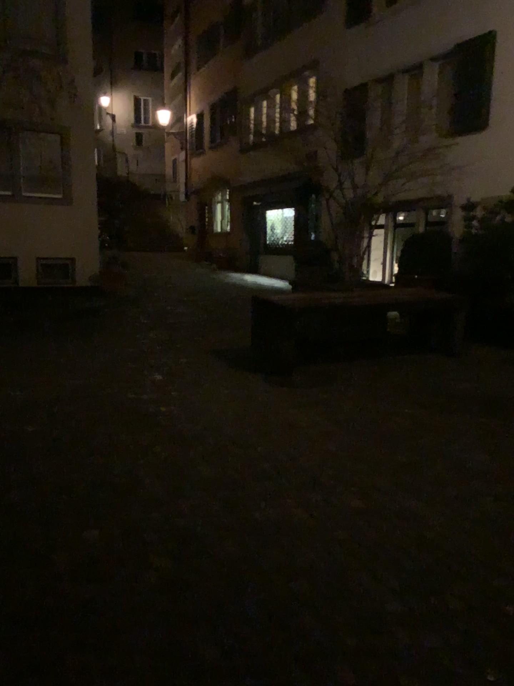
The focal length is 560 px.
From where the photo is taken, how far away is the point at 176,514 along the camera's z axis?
2.95 m

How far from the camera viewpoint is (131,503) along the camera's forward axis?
3037 mm

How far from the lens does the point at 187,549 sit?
8.63 ft

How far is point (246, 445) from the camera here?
3.95 meters

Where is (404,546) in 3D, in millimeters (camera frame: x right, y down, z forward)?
(723, 1029, 2754)

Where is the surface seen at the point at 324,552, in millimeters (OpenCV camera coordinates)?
(320, 1018, 2658)

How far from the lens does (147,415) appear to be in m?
4.44

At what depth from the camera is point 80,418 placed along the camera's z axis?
14.1 ft

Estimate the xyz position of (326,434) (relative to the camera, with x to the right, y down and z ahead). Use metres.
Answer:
(0.53, 0.74, 4.26)

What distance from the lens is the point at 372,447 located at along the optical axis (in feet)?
13.3

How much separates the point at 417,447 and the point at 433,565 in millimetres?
1520

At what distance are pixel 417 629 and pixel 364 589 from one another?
0.93ft

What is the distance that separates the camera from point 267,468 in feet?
11.7

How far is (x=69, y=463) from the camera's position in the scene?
3.50 metres
